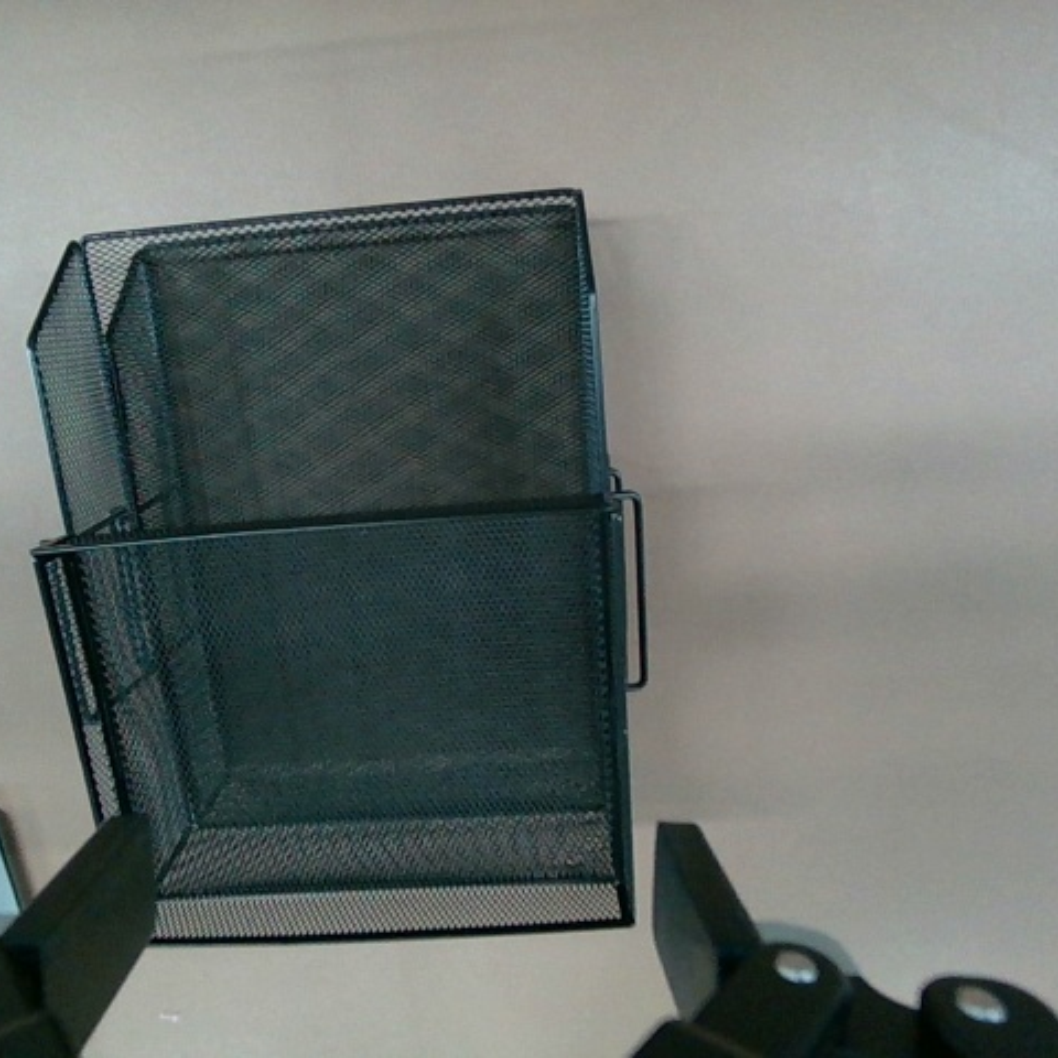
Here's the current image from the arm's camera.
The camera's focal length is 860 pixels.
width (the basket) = 25.2 centimetres.
